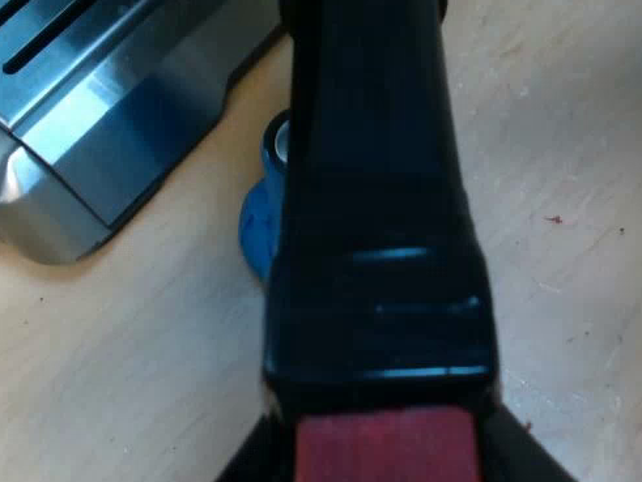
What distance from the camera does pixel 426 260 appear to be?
9.0cm

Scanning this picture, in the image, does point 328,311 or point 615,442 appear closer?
point 328,311

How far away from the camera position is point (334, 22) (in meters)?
0.108

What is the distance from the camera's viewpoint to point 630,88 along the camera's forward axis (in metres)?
0.301

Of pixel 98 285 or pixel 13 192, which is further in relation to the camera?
pixel 98 285

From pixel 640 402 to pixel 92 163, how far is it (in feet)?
0.625

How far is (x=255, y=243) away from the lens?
26.4 cm

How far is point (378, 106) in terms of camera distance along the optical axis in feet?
0.329

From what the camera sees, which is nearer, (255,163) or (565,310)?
(565,310)

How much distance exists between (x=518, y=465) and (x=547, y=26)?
0.842 ft

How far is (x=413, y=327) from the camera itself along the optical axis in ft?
0.283

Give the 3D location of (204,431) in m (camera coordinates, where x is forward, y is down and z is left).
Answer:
(0.256, 0.062, 0.038)

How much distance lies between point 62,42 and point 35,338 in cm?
9.7

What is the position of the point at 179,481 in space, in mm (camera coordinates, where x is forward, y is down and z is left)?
(251, 76, 45)

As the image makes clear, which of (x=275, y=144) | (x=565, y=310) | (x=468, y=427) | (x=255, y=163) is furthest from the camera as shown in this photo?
(x=255, y=163)

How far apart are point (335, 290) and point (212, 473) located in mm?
26

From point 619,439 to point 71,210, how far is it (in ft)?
0.616

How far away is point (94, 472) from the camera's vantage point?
0.828 feet

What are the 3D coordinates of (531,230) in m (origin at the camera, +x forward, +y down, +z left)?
(0.280, -0.004, -0.075)

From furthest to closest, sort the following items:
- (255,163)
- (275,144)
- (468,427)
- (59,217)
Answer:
1. (255,163)
2. (59,217)
3. (275,144)
4. (468,427)

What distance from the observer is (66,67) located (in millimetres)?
241

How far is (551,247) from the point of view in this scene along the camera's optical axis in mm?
278

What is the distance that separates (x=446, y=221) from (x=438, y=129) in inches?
0.53
